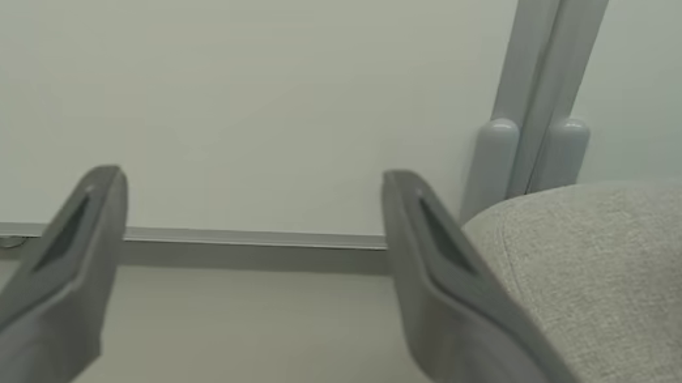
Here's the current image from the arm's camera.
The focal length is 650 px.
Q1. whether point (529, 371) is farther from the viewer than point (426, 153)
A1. No.

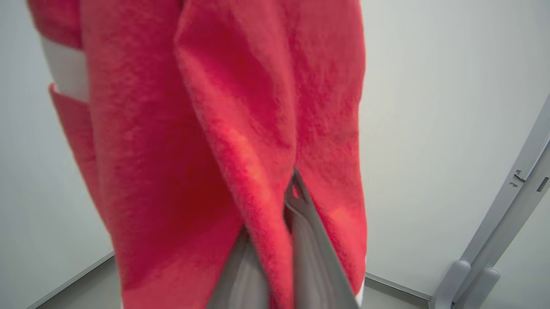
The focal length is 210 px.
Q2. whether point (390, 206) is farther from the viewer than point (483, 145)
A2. Yes.

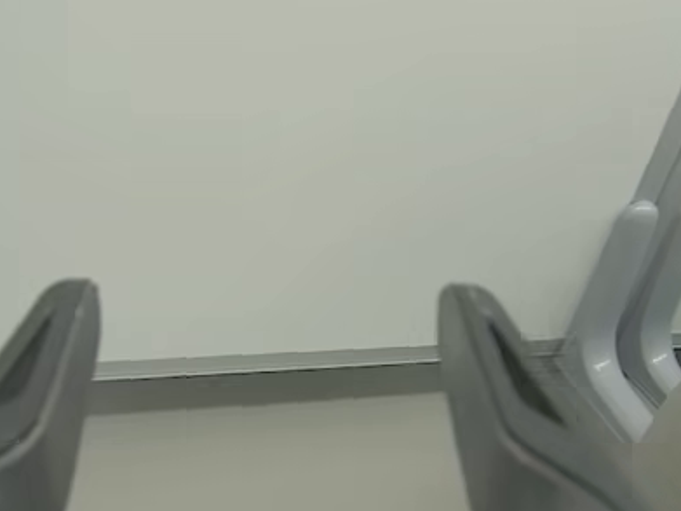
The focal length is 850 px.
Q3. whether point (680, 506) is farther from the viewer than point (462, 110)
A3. No.

